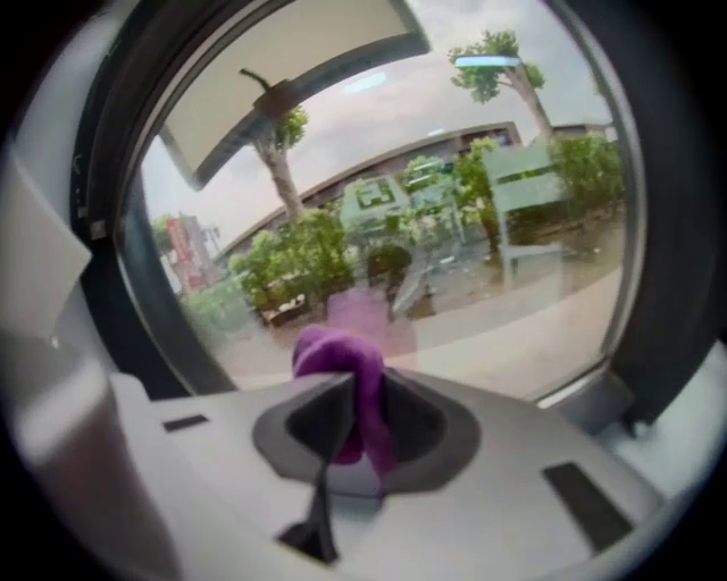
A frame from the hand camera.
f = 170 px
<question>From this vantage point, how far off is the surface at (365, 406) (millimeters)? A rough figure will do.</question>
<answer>94 millimeters</answer>
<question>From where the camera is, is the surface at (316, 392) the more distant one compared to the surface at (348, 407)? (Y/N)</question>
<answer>N</answer>
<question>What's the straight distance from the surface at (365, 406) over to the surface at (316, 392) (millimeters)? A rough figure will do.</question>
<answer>44 millimeters</answer>
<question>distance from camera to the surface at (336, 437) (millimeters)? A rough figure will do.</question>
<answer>79 millimeters</answer>
